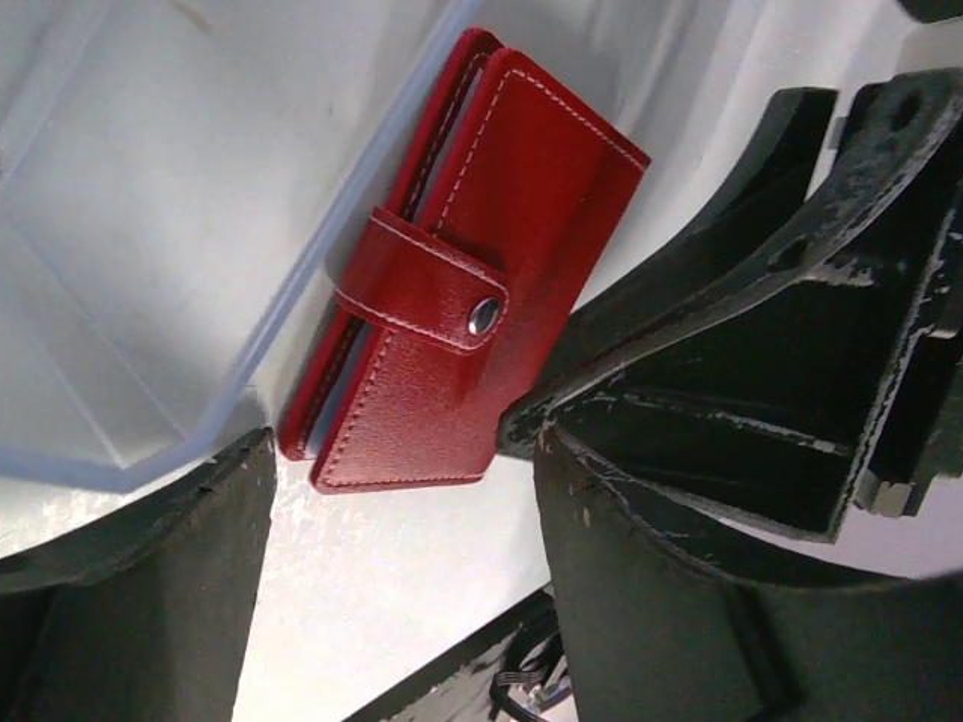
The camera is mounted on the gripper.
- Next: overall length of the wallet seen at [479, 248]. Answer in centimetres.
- Approx. 10.9 cm.
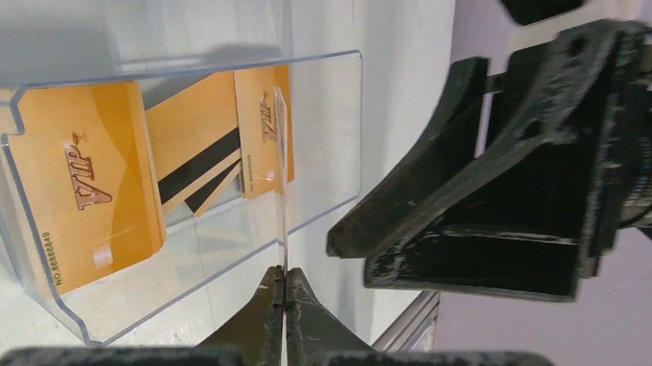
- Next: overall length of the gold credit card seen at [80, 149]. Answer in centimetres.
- Approx. 8.4 cm.
